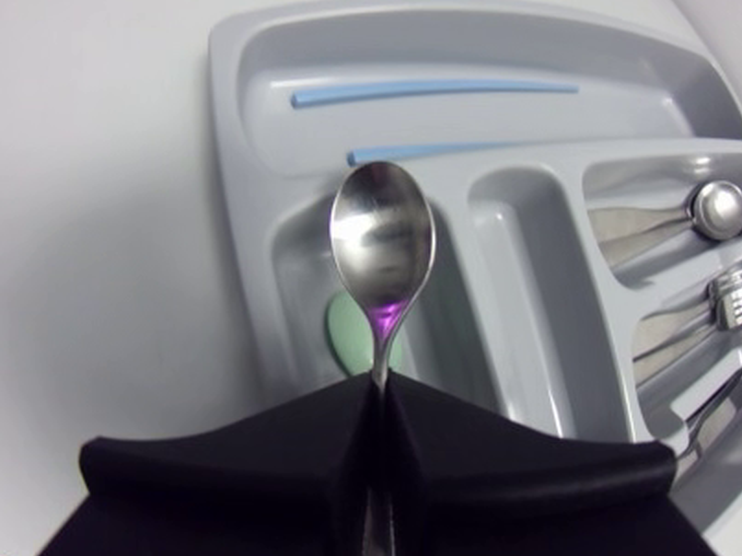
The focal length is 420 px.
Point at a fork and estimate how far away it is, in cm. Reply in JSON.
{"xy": [735, 302], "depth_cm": 21.4}
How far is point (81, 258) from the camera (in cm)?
13.3
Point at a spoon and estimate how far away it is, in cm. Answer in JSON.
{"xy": [383, 218], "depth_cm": 10.5}
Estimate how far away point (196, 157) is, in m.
0.155
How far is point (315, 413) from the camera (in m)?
0.071
